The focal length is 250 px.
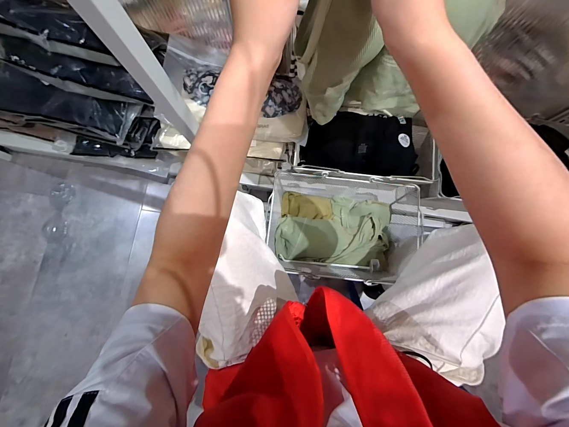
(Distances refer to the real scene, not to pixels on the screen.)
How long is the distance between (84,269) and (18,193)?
325 millimetres

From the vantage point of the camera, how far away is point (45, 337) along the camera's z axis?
0.763 m

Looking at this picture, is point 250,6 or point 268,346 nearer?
point 250,6

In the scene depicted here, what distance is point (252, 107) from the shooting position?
0.223m

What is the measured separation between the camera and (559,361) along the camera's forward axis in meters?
0.158

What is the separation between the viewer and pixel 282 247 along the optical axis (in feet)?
2.176

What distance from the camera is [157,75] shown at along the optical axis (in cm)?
28.8

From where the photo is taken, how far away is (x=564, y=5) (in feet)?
2.726

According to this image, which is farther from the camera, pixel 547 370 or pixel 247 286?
pixel 247 286

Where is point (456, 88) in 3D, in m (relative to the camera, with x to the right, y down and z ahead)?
(0.133, -0.097, 0.194)

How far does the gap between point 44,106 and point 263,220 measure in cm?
53.1

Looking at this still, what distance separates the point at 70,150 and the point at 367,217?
862 millimetres

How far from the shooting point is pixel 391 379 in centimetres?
21.3

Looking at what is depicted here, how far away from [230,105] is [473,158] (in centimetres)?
21.0

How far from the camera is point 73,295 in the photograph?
79.3 cm

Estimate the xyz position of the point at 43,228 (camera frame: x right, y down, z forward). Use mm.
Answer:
(-771, 47, 800)

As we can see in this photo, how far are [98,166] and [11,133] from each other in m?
0.211

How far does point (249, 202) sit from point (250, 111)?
0.226 metres

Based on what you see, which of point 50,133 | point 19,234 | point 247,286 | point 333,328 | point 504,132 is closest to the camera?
point 504,132

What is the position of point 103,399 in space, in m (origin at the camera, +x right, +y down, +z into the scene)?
(-0.121, 0.125, 0.168)

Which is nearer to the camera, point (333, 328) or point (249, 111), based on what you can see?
point (249, 111)

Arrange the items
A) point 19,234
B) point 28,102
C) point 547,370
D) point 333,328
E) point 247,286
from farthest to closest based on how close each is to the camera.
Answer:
point 19,234 → point 28,102 → point 247,286 → point 333,328 → point 547,370

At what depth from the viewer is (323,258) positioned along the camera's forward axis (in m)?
0.666
